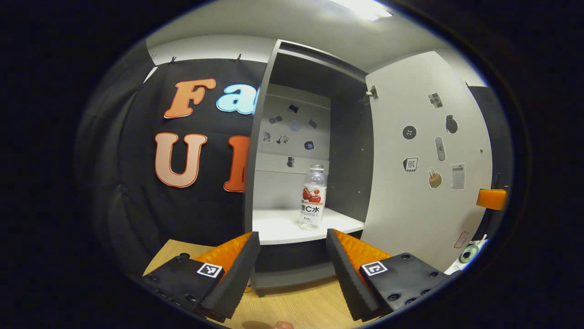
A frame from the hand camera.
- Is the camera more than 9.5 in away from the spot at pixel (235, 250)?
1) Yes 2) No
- 2
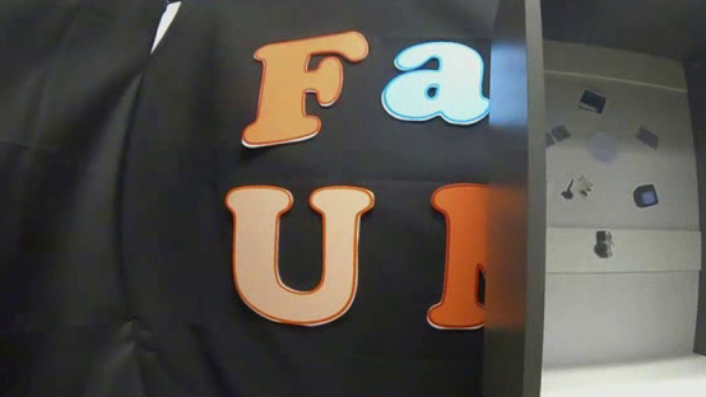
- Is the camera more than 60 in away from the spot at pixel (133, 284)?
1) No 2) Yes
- 1
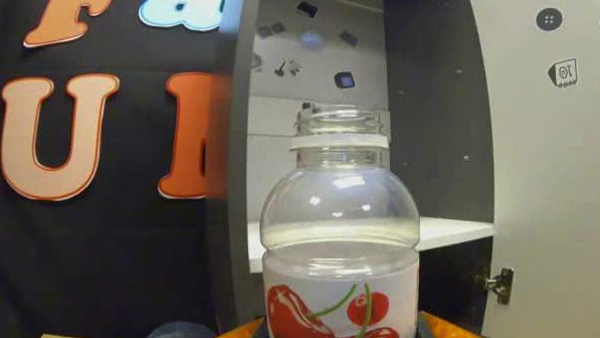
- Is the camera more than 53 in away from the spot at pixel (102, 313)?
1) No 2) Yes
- 1
